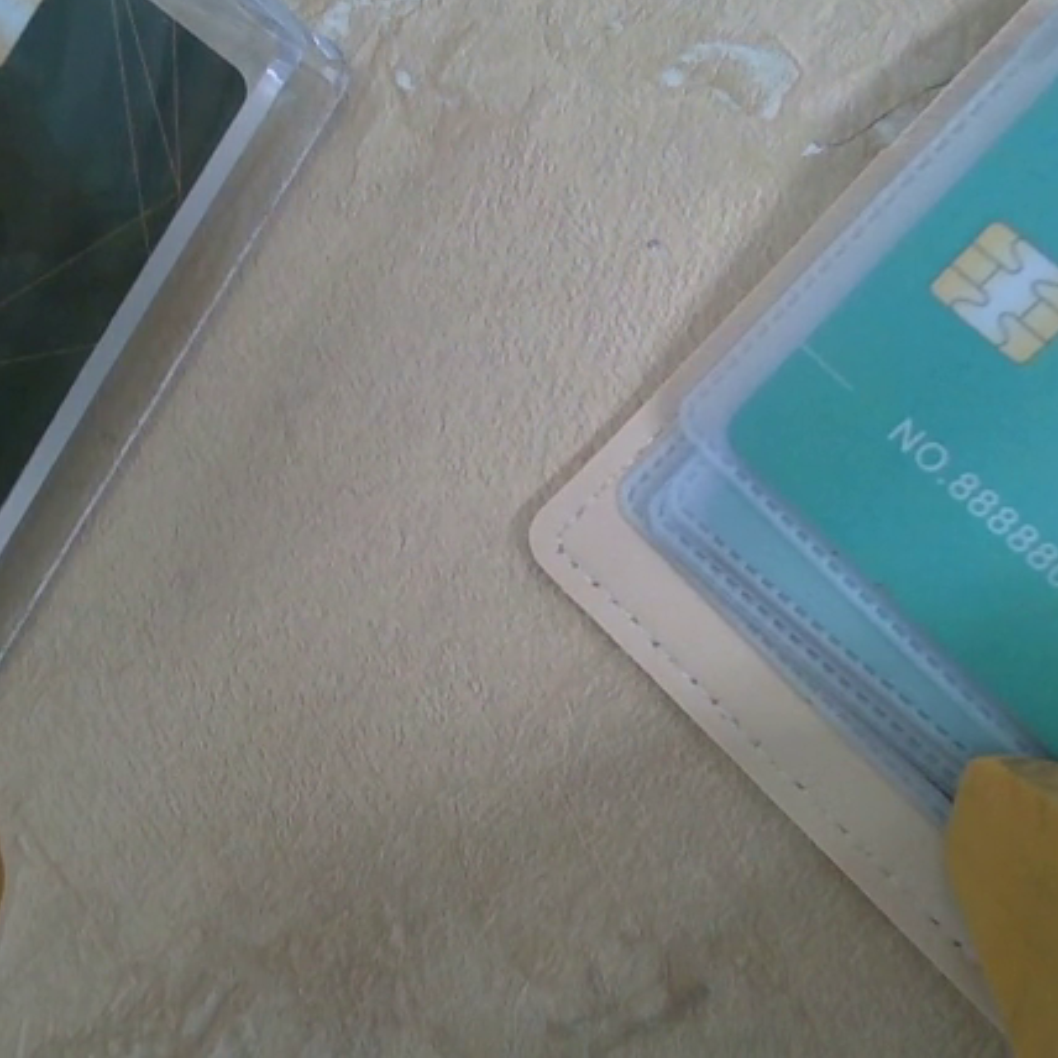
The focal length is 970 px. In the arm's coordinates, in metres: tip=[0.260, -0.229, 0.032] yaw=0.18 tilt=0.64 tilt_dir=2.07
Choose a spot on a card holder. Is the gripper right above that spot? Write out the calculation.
Card holder: pixel (713, 639)
Spot straight below the gripper: (496, 779)
Gap right in the picture ≈ 0.024 m
Gap up in the picture ≈ 0.016 m
Picture right, in the arm's axes = (cos(yaw), sin(yaw)) = (cos(0.18), sin(0.18)) = (0.984, 0.179)
Picture up, in the arm's axes = (-sin(yaw), cos(yaw)) = (-0.179, 0.984)
Move = gap right × picture right + gap up × picture up = 0.024 × (0.984, 0.179) + 0.016 × (-0.179, 0.984) = (0.021, 0.020) m
New position = tip + move = (0.260, -0.229) + (0.021, 0.020) = (0.281, -0.209) m
Distance to move = √(0.021² + 0.020²) = 0.029 m
Lined up (within 0.02 m)? 0.029 ≥ 0.02, so no
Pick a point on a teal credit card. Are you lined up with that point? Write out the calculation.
Teal credit card: pixel (1009, 391)
Spot straight below the gripper: (496, 779)
Gap right in the picture ≈ 0.053 m
Gap up in the picture ≈ 0.040 m
Picture right, in the arm's axes = (cos(yaw), sin(yaw)) = (cos(0.18), sin(0.18)) = (0.984, 0.179)
Picture up, in the arm's axes = (-sin(yaw), cos(yaw)) = (-0.179, 0.984)
Move = gap right × picture right + gap up × picture up = 0.053 × (0.984, 0.179) + 0.040 × (-0.179, 0.984) = (0.045, 0.049) m
New position = tip + move = (0.260, -0.229) + (0.045, 0.049) = (0.305, -0.180) m
Distance to move = √(0.045² + 0.049²) = 0.067 m
Lined up (within 0.02 m)? 0.067 ≥ 0.02, so no
